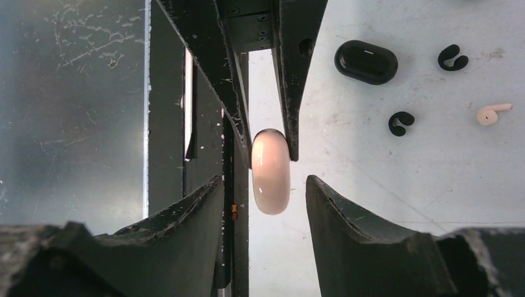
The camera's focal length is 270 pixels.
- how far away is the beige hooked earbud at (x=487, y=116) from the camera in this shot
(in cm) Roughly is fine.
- Around 26 centimetres
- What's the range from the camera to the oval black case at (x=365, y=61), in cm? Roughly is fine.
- Around 28 centimetres
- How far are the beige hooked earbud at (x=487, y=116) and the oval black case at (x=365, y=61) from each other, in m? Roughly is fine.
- Around 0.13 metres
